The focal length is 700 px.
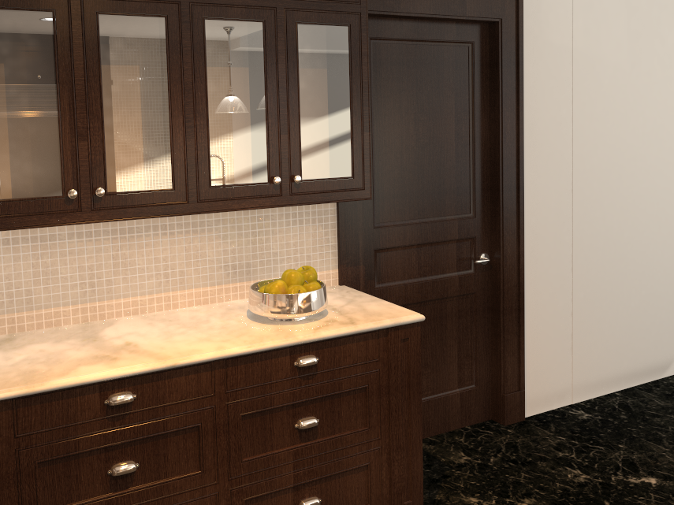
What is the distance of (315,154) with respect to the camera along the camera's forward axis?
9.27ft

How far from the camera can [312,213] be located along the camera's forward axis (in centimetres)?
319

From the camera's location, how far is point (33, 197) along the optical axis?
91.2 inches

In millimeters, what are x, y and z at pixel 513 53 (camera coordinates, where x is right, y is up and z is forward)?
(938, 1054, 3646)

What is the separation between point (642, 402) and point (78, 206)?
3406 millimetres

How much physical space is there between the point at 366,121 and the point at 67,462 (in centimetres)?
170

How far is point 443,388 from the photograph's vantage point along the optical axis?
385 cm

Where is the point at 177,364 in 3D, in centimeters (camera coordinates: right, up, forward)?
(-52, -36, 232)

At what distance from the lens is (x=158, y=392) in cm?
232

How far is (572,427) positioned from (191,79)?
2.78 metres

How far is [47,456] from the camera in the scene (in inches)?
85.6

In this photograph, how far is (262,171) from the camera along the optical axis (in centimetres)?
272

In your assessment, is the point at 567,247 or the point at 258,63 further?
the point at 567,247

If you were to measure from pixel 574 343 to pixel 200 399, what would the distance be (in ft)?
8.38

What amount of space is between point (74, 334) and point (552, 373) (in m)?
2.70

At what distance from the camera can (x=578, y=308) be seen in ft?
13.6

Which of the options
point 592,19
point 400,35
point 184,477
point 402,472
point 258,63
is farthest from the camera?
point 592,19

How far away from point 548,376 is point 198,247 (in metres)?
2.25

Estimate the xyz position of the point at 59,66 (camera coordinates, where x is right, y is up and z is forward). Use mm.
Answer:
(-944, 630, 2284)

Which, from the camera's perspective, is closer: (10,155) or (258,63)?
(10,155)

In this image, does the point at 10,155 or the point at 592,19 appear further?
the point at 592,19

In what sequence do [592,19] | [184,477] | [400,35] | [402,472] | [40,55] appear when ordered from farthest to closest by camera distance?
[592,19] > [400,35] > [402,472] > [184,477] > [40,55]

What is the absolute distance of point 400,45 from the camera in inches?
134
